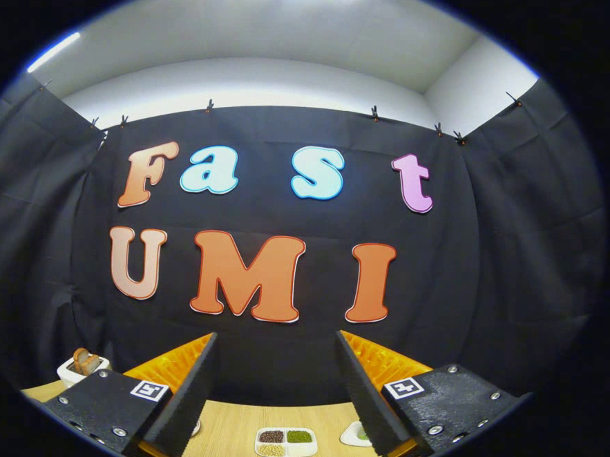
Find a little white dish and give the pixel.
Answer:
(355, 435)

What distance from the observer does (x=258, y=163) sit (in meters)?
0.78

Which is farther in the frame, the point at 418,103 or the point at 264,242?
the point at 418,103

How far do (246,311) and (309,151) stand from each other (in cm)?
67.8

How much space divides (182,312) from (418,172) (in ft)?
3.52

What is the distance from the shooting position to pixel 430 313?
68.1 centimetres

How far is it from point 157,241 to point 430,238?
0.99m

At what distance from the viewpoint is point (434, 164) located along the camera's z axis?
0.86m

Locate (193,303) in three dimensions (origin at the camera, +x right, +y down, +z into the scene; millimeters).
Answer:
(-362, 280, 638)

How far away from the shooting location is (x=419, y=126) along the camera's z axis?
92.1cm

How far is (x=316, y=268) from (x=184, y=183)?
587mm

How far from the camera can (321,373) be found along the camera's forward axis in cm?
61.4

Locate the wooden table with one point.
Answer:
[232,433]

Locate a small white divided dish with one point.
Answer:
(285, 444)

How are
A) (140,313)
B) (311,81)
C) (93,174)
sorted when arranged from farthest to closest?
(311,81), (93,174), (140,313)

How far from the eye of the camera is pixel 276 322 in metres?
0.65

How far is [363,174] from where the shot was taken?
2.595 feet

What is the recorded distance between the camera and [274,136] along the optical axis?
82.0cm

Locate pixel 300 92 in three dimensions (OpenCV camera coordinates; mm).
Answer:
(1, -872, 1042)

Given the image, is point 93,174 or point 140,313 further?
point 93,174
